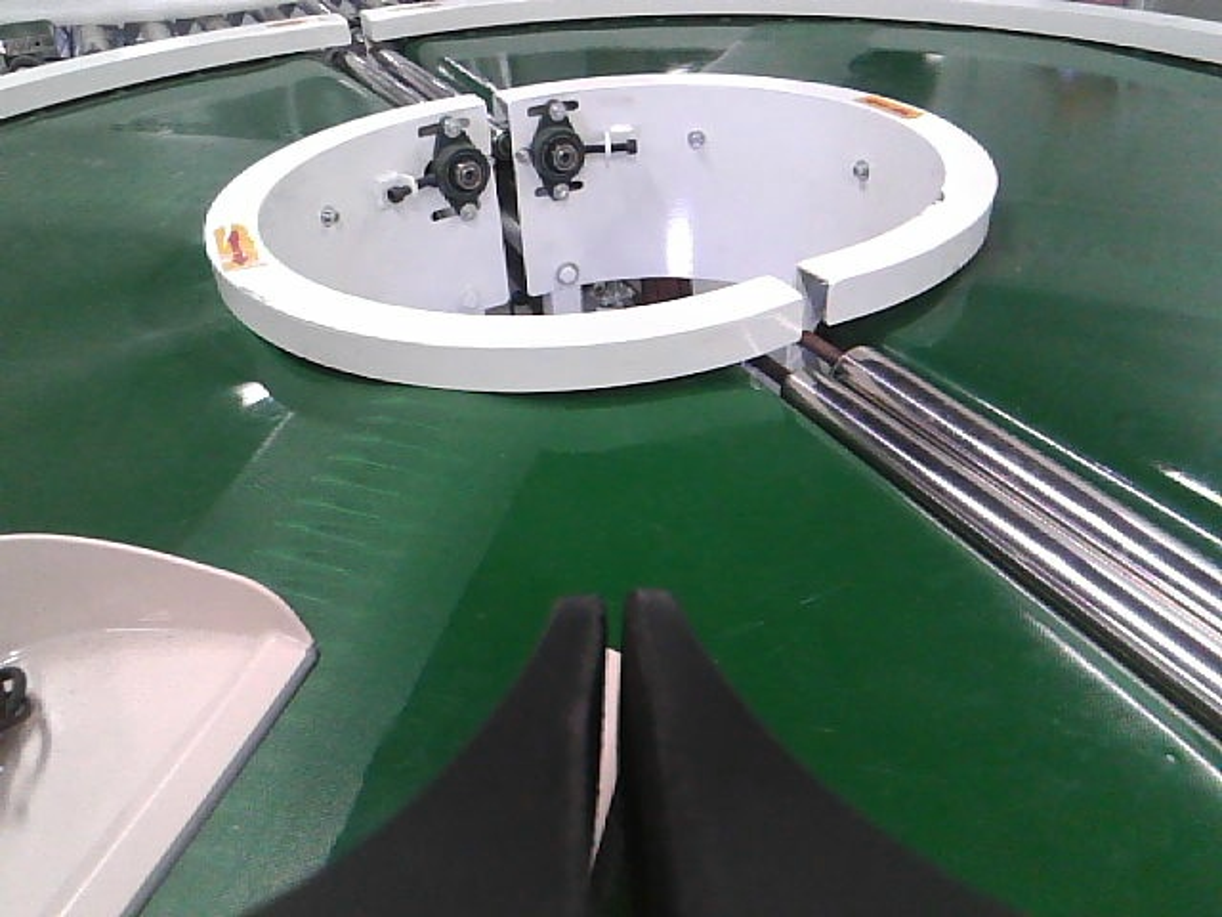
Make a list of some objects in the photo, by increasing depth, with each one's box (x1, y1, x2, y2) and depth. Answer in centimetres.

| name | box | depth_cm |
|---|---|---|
| metal rail | [781, 373, 1222, 736] | 39.6 |
| white plastic panel | [0, 535, 315, 917] | 40.1 |
| metal rail | [832, 348, 1222, 636] | 42.9 |
| white plastic panel | [800, 115, 999, 325] | 63.1 |
| white curved frame | [204, 75, 997, 392] | 72.4 |
| white plastic panel | [208, 96, 508, 313] | 88.6 |
| black metal valve | [386, 117, 493, 220] | 97.8 |
| black metal valve | [527, 99, 638, 201] | 102.8 |
| white plastic panel | [500, 75, 945, 294] | 105.4 |
| white curved frame | [498, 75, 999, 327] | 105.7 |
| metal rail | [372, 50, 458, 99] | 127.1 |
| metal rail | [338, 50, 426, 105] | 129.7 |

